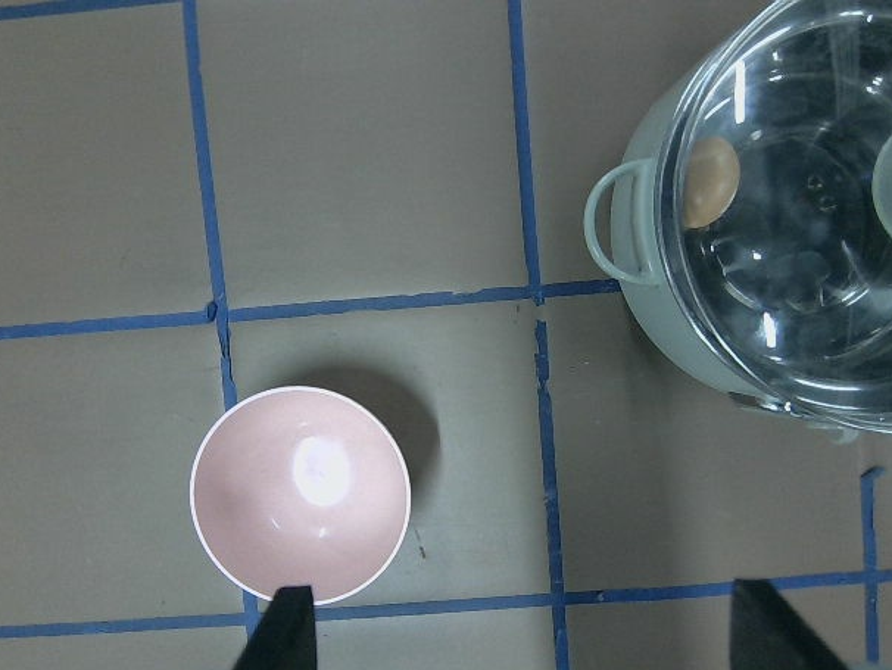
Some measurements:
### State the lateral offset of the pink bowl near [299, 486] with respect to the gripper tips.
14.1 centimeters left.

### State the lateral offset of the lid near [800, 271] with respect to the gripper tips.
21.3 centimeters right.

### State the lateral offset of the brown egg near [714, 170] with respect to the gripper tips.
14.3 centimeters right.

### How far away does the brown egg near [714, 170] sit from the point where this was shot?
Approx. 43.1 centimeters.

### How far does the arm still need to advance before the fingertips are even with the lid near [800, 271]?
Approx. 31.6 centimeters.

